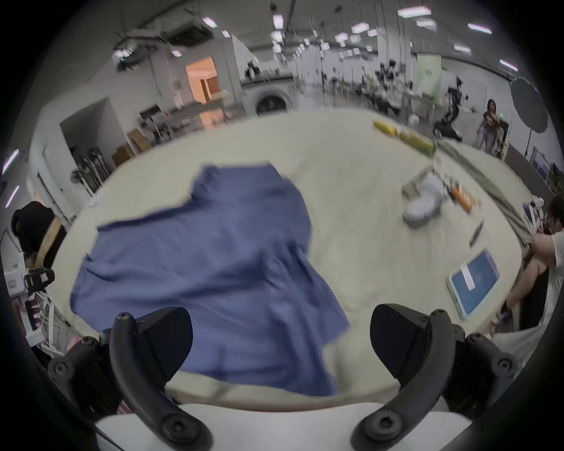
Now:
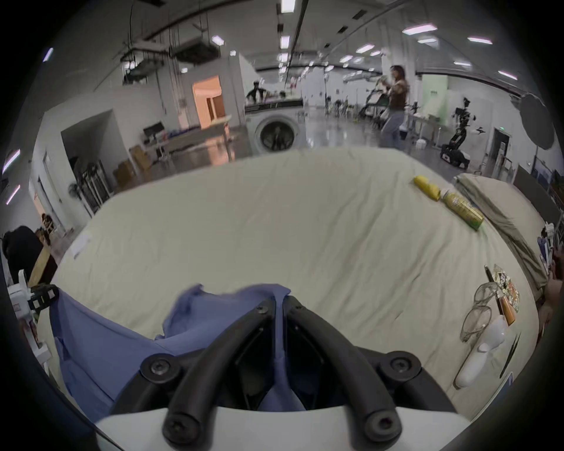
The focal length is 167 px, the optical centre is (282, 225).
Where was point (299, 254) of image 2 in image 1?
[279, 154]
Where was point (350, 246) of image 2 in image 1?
[312, 150]
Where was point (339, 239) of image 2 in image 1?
[306, 148]
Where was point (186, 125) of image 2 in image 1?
[182, 106]
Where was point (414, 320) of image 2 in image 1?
[357, 180]
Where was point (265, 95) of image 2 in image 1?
[260, 72]
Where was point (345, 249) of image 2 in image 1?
[309, 151]
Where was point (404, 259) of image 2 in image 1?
[351, 156]
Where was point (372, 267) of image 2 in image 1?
[326, 158]
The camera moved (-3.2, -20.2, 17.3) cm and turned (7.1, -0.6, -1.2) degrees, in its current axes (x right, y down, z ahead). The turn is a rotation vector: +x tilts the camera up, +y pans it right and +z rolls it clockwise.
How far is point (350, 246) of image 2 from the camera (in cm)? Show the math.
Same point in image 1: (312, 150)
Lens distortion: too large to triangulate
Depth by eye ~ 30.4 cm
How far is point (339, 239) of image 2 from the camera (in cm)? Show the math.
Same point in image 1: (306, 148)
Lens distortion: too large to triangulate
Depth by eye ~ 32.1 cm
